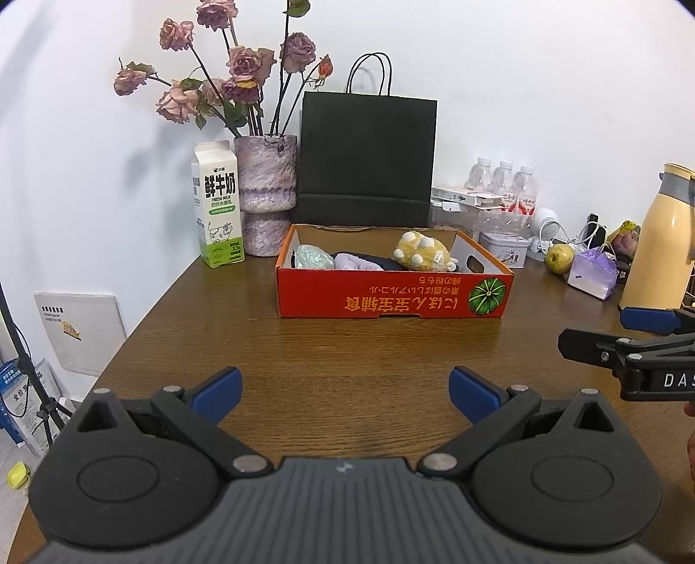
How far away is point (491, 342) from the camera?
38.7 centimetres

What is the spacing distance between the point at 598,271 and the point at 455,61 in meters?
0.55

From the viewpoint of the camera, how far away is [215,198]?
0.53 meters

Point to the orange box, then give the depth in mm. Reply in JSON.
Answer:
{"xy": [393, 293], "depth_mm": 416}

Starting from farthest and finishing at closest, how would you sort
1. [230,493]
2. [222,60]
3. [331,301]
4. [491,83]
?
[491,83]
[222,60]
[331,301]
[230,493]

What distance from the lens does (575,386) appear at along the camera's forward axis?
0.30 metres

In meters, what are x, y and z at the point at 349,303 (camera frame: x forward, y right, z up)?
(0.419, 0.004, -0.019)

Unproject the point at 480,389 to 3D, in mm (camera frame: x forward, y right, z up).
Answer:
(110, 50, -37)

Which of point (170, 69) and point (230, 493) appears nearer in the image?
point (230, 493)

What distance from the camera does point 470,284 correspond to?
41.6cm

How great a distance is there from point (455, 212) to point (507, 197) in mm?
173

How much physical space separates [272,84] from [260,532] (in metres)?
0.74

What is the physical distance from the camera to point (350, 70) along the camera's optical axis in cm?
57.0

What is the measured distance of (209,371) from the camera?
32.1 centimetres

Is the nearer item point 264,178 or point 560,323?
point 560,323

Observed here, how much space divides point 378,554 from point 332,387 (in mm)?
282

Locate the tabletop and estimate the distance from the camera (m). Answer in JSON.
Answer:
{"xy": [348, 347], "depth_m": 0.374}

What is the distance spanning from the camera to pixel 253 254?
24.96 inches

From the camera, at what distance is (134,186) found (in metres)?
0.65
